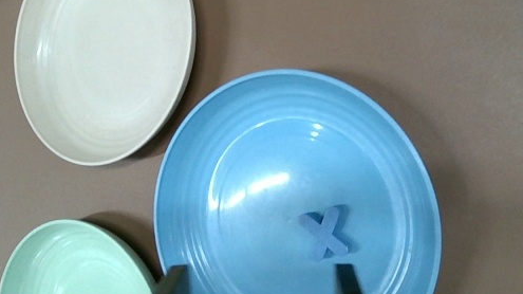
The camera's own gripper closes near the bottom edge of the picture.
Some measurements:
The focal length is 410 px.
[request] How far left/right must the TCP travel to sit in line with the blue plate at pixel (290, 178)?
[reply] right by 1.3 centimeters
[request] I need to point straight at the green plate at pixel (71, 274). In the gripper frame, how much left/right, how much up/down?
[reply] left by 18.2 centimeters, down by 9.0 centimeters
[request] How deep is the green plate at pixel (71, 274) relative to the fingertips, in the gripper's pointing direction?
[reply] about 19.3 centimeters
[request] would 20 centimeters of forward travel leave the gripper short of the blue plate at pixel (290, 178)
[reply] no
